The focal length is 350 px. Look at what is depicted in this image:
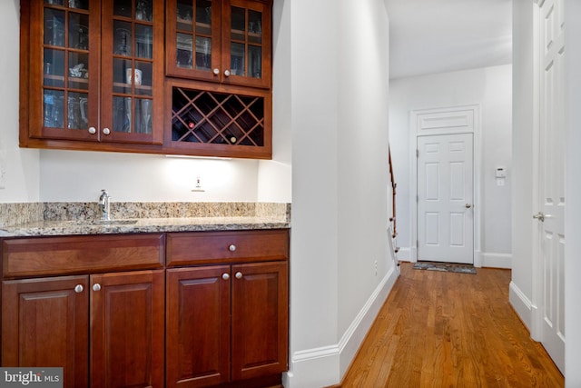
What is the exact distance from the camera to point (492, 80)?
5203mm

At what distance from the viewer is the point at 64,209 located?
2.02 meters

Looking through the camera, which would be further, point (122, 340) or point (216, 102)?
point (216, 102)

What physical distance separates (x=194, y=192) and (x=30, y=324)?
111 cm

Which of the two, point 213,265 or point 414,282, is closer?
point 213,265

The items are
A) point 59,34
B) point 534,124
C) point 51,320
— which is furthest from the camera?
point 534,124

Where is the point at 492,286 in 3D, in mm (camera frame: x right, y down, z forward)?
(2376, 1089, 4090)

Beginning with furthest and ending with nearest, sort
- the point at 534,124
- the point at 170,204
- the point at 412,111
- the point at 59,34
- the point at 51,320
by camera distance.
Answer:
the point at 412,111, the point at 534,124, the point at 170,204, the point at 59,34, the point at 51,320

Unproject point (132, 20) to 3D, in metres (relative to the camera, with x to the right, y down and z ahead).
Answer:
(-0.87, -0.96, 1.92)

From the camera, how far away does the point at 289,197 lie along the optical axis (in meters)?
1.93

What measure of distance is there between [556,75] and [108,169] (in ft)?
9.44

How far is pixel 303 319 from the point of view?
1.94 metres

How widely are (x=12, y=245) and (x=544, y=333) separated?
10.5 ft

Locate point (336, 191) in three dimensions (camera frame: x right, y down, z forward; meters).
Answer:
(0.27, -0.02, 2.05)

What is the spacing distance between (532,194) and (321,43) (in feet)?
6.76

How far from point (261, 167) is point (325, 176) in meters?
0.56

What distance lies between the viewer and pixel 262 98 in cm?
217

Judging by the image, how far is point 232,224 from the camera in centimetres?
181

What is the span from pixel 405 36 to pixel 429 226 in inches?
113

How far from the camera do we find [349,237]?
2.31 m

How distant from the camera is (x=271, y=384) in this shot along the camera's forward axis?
1947mm

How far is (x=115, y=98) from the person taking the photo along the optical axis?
74.8 inches

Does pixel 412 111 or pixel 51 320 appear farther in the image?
pixel 412 111
